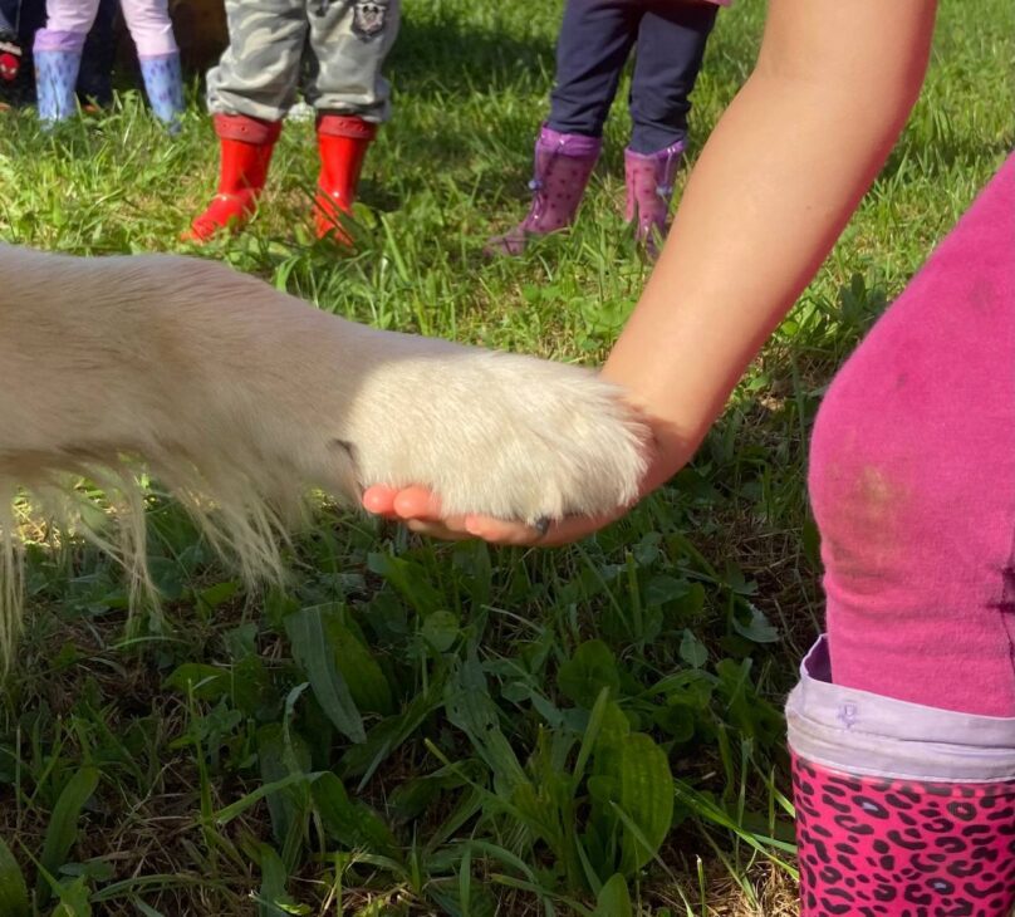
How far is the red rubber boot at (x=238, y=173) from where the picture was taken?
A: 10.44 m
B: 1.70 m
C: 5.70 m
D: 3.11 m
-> D
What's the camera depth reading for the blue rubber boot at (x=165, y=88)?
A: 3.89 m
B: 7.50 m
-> A
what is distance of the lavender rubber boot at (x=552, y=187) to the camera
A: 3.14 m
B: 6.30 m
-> A
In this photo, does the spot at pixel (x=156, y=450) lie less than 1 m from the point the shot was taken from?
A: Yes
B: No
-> B
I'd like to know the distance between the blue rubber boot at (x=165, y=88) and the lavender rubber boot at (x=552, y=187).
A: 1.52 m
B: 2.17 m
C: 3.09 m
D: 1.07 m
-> D
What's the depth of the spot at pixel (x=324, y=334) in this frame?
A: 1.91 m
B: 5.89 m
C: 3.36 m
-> A
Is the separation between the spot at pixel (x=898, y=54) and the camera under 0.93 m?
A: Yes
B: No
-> B
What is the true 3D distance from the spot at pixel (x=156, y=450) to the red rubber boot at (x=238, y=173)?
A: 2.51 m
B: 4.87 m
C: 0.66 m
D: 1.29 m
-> D
